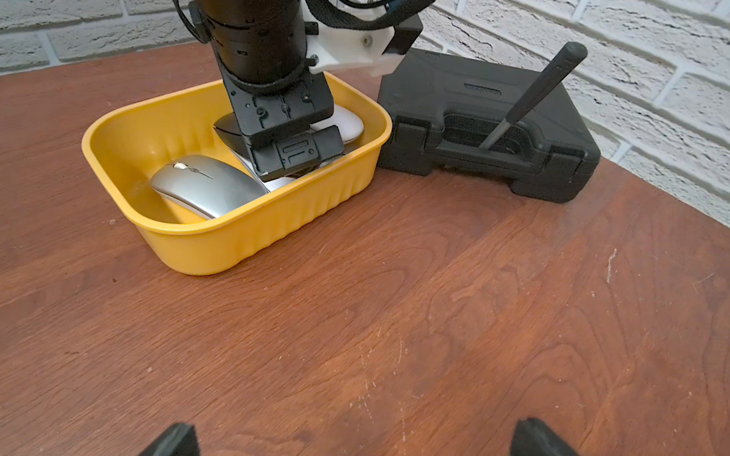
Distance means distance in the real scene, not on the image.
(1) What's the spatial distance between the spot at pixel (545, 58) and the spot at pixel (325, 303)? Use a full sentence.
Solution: Taking depth into account, the spot at pixel (545, 58) and the spot at pixel (325, 303) are 19.4 inches apart.
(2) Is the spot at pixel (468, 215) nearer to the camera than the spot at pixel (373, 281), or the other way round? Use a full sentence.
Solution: Depth-wise, of the spot at pixel (373, 281) and the spot at pixel (468, 215), the nearer is the spot at pixel (373, 281).
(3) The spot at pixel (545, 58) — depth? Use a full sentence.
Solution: In this image, the depth of the spot at pixel (545, 58) is roughly 21.2 inches.
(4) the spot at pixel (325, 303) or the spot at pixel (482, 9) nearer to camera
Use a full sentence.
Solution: From the camera's viewpoint, the closer of the spot at pixel (325, 303) and the spot at pixel (482, 9) is the spot at pixel (325, 303).
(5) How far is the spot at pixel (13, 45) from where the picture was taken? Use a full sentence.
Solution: From the lens, the spot at pixel (13, 45) is about 19.5 inches away.
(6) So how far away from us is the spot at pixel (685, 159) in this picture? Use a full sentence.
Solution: The depth of the spot at pixel (685, 159) is 17.8 inches.
